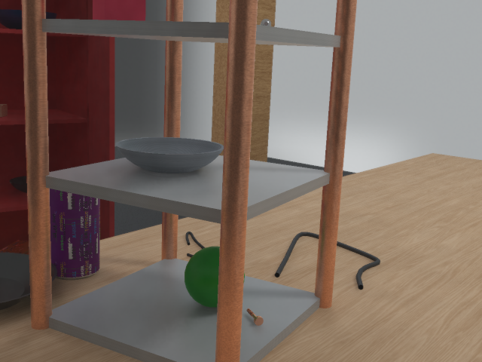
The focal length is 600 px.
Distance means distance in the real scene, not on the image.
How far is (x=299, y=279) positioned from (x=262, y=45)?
10.149 feet

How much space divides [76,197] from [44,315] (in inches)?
6.40

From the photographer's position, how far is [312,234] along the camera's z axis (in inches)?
38.33

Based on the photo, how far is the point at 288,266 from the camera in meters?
0.836

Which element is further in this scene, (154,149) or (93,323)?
(154,149)

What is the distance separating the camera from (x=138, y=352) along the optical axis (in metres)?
0.565

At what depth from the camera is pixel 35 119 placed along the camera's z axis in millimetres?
573

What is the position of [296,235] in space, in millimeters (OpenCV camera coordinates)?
(89, 87, 958)

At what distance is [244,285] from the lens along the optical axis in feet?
2.393

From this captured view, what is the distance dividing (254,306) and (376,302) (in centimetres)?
16.1

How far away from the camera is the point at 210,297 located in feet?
2.080

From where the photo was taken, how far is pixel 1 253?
76.7 centimetres

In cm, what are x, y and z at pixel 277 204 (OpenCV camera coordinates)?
(3.4, 2.2, 56.0)

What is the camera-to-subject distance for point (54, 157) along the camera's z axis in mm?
2209

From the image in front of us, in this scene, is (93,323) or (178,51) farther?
(178,51)

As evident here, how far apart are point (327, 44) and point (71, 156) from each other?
1.628 m

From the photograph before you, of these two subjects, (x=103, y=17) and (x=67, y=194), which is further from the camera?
(x=67, y=194)
